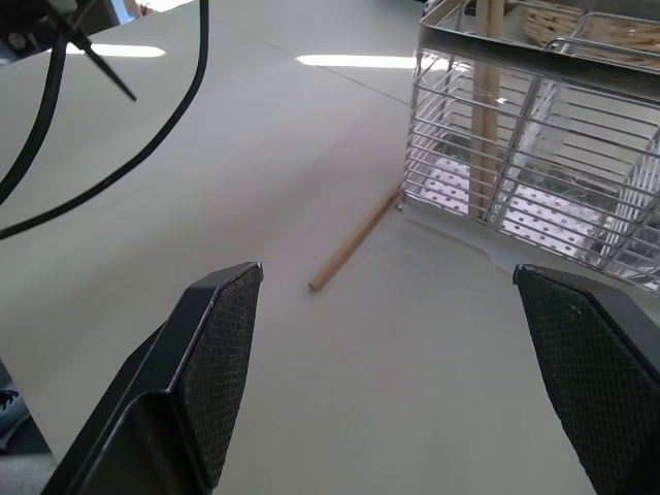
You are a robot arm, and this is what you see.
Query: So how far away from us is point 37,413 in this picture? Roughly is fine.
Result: 0.23m
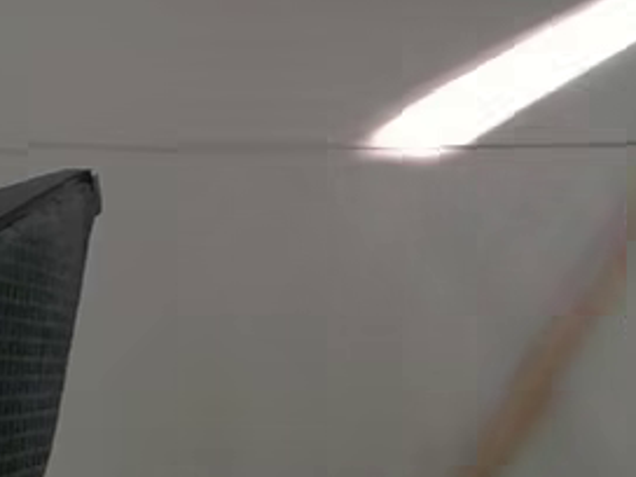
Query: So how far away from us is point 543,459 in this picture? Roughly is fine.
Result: 0.19m
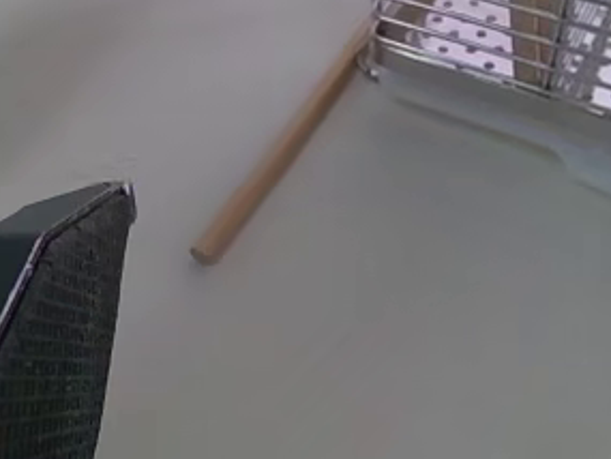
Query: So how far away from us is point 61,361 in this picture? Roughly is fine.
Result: 0.08m
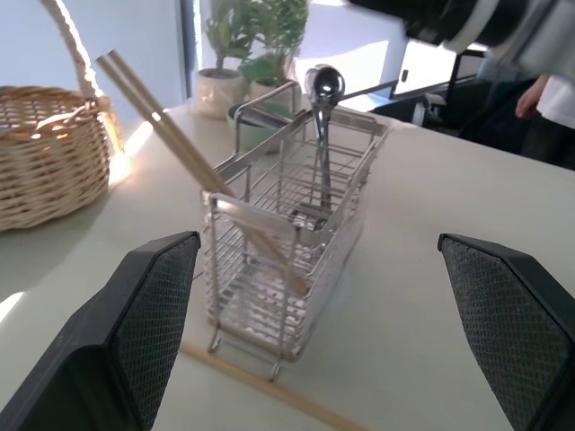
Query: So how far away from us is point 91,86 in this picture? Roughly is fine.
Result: 0.42m
